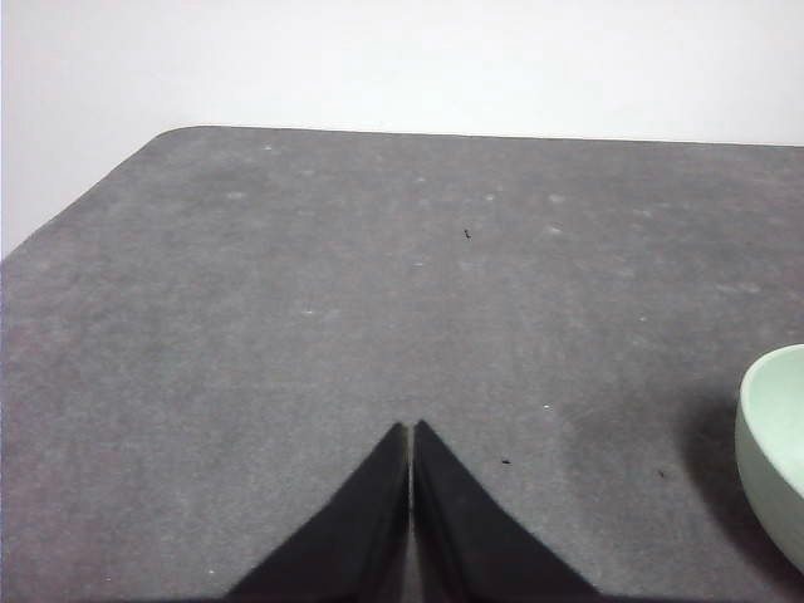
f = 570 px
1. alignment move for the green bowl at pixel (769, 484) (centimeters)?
Right 13.0 centimetres; down 6.5 centimetres.
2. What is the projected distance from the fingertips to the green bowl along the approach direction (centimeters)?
6.8 centimetres.
